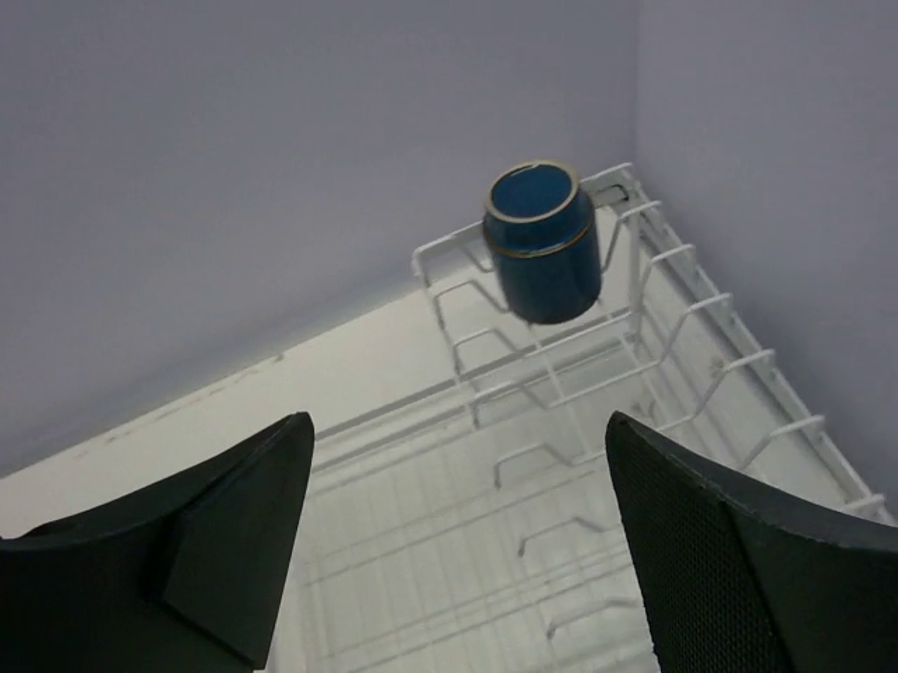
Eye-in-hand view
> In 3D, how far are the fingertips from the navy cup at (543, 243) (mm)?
164
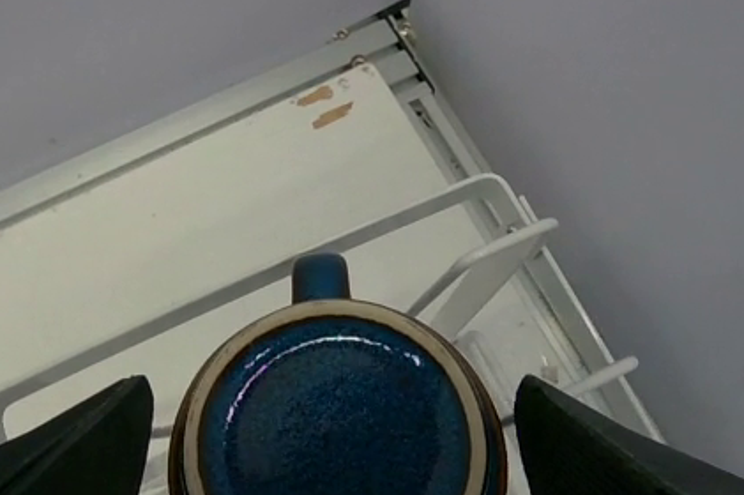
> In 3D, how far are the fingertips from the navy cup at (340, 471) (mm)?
38
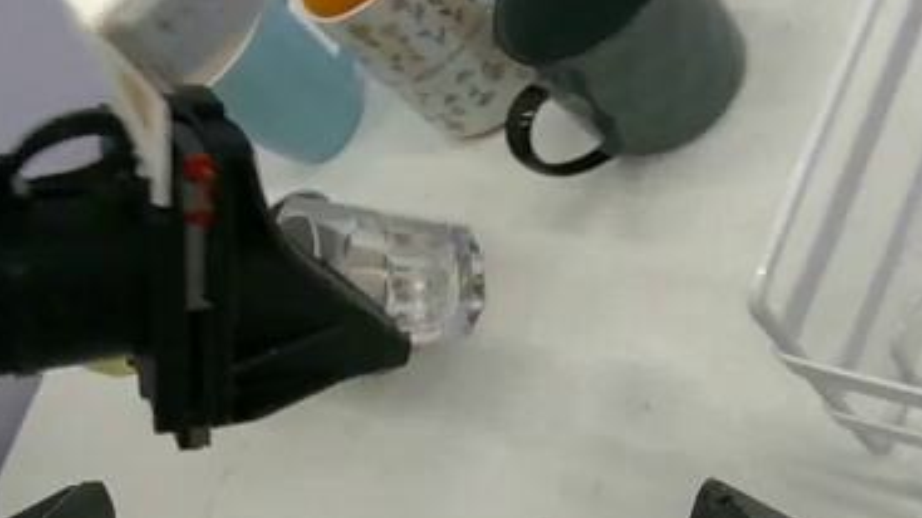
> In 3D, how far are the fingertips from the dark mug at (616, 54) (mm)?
312
